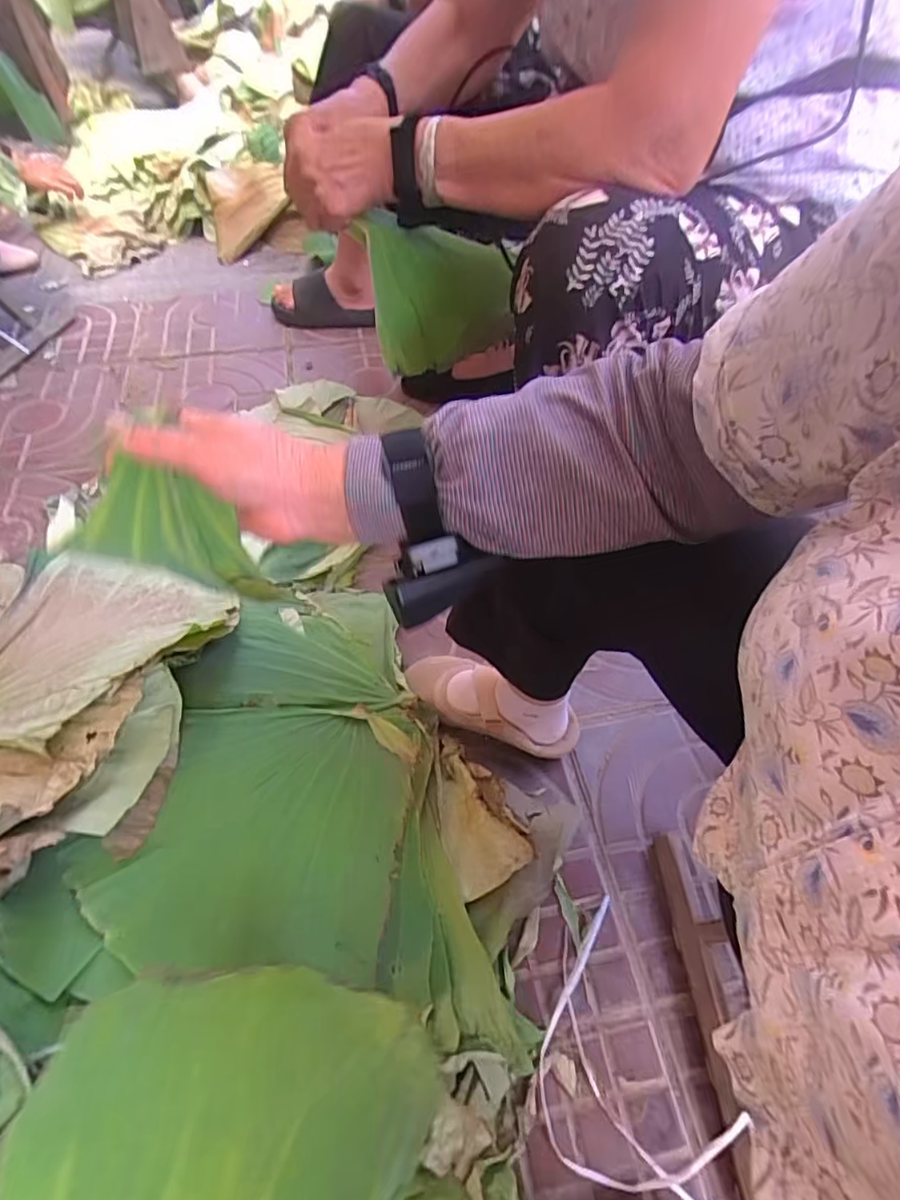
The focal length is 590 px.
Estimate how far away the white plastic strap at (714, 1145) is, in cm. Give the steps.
Edges: (604, 895), (693, 1199)
Physical size: about 28.5 cm
Size in the image = sqrt((693 - 604)^2 + (1199 - 895)^2) = 317 px
Depth = focal length * physical size / size in the image = 590 * 28.5 / 317 = 53.0 cm
